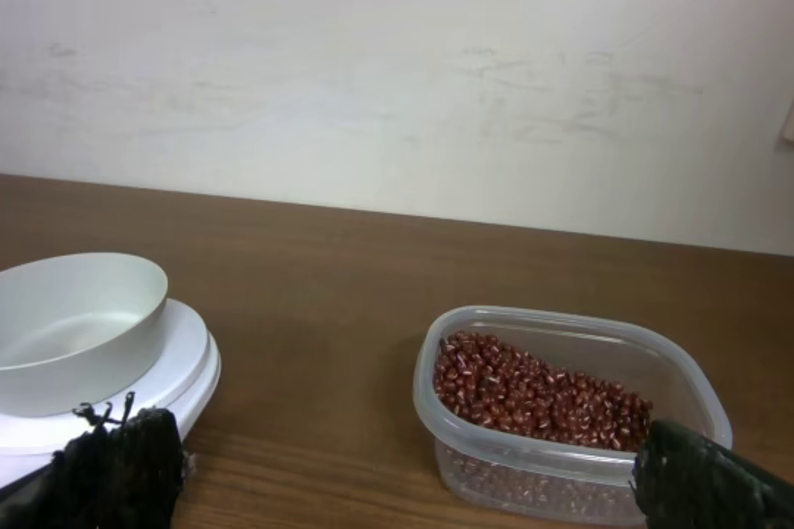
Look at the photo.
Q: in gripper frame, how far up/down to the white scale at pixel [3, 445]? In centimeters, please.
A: down: 11.9 cm
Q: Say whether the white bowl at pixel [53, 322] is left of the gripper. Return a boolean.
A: true
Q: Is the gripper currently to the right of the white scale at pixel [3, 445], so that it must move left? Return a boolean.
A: true
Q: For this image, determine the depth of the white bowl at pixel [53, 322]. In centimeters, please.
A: 32.1 cm
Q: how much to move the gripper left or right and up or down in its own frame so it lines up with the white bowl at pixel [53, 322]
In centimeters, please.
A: left: 24.8 cm and down: 9.9 cm
